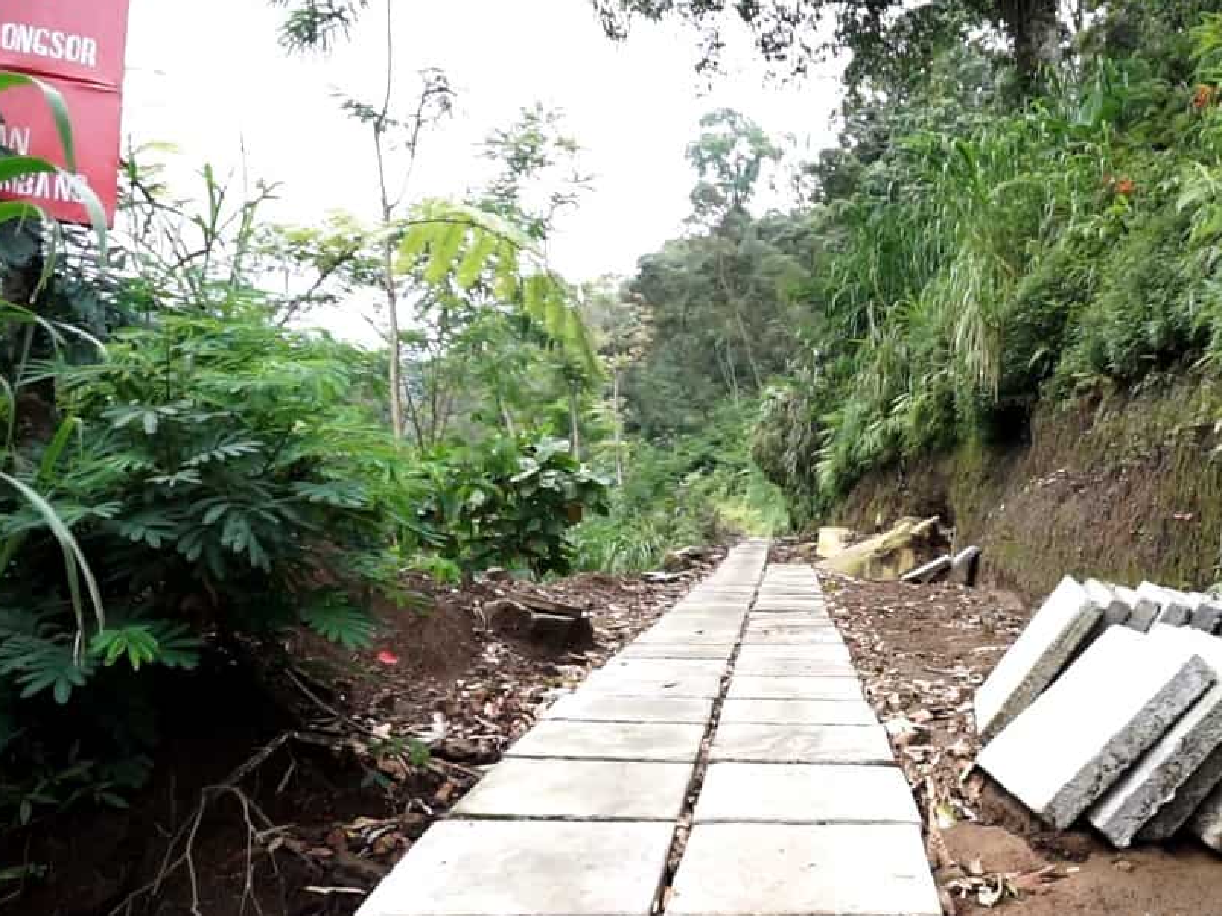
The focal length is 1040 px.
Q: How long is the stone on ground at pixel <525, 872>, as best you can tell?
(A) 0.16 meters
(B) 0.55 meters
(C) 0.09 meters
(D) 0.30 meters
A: (B) 0.55 meters
